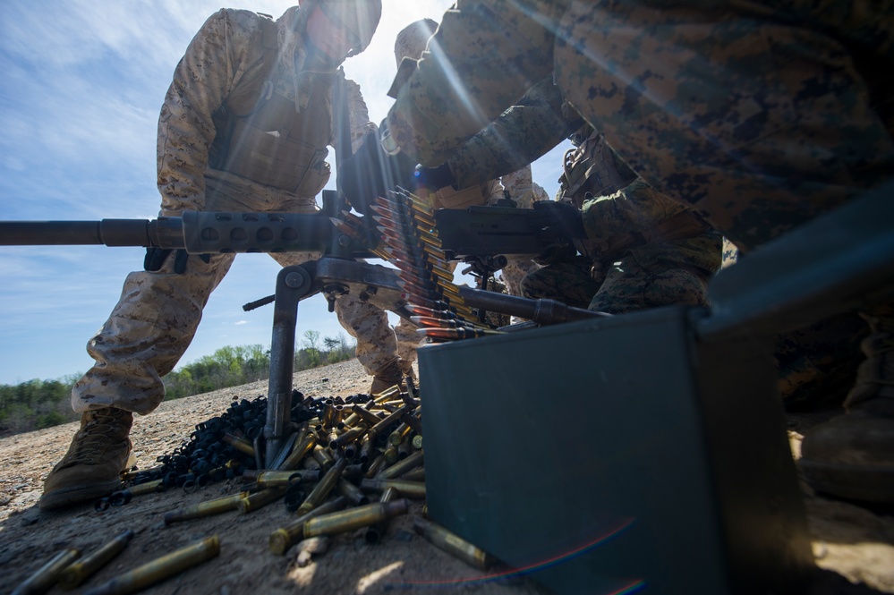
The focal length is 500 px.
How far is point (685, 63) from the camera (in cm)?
45.4
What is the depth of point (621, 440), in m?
0.36
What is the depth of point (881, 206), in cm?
28.1
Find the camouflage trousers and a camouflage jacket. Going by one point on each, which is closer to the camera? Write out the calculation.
Camouflage trousers: pixel (182, 304), depth ≈ 105.2 cm
Camouflage jacket: pixel (213, 87), depth ≈ 124.6 cm
Compare the depths: 105.2 < 124.6
Closer: camouflage trousers
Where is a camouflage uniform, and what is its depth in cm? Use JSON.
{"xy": [208, 186], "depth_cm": 128.1}
